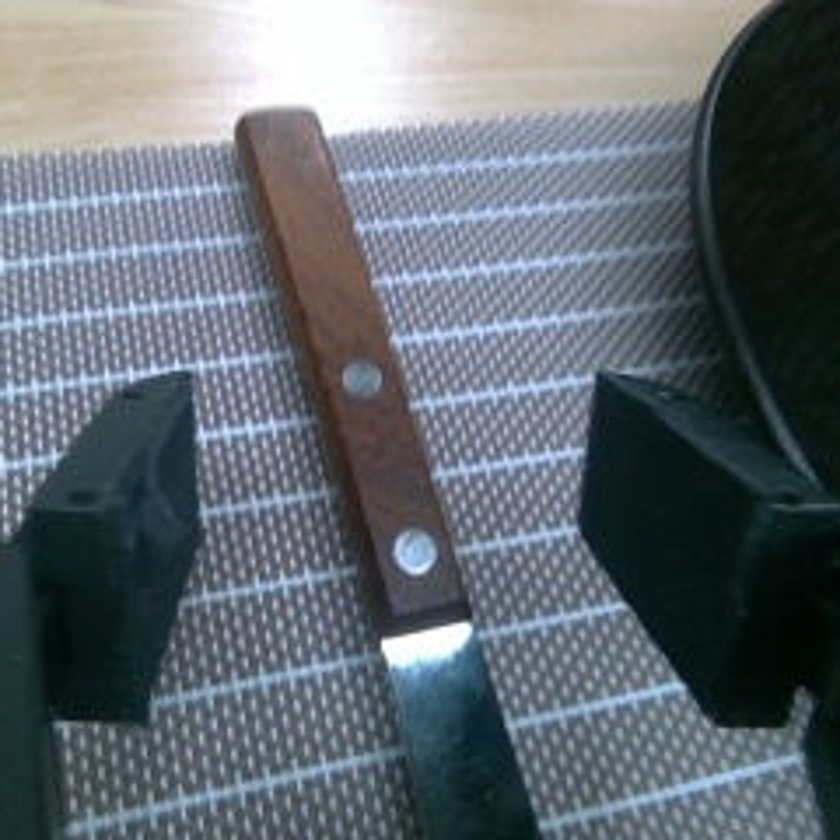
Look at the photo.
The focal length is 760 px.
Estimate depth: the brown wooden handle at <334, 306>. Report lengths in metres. ~0.123 m.
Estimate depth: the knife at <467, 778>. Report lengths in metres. ~0.096 m.
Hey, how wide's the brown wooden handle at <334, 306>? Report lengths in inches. ~0.6 in.
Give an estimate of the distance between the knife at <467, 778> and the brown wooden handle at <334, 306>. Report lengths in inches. ~2.8 in.
